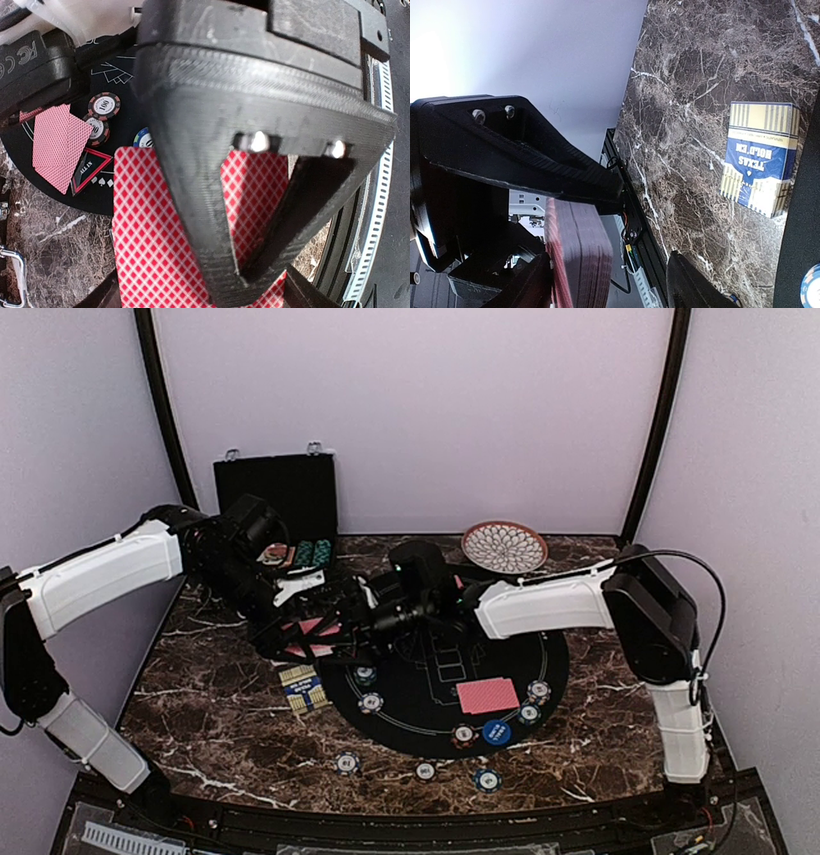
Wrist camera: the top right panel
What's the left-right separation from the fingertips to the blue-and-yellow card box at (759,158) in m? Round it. right by 0.12 metres
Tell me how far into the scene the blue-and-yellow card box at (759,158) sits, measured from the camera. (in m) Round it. around 0.15 metres
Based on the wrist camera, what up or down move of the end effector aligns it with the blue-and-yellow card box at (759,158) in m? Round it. up by 0.02 metres
